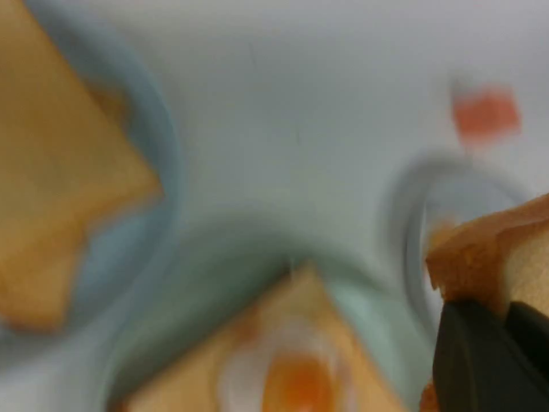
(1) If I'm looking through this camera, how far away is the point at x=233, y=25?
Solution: around 317 millimeters
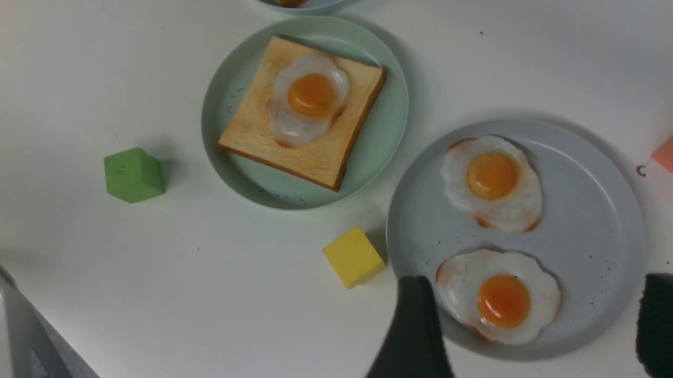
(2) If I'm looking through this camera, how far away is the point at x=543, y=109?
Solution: around 406 millimeters
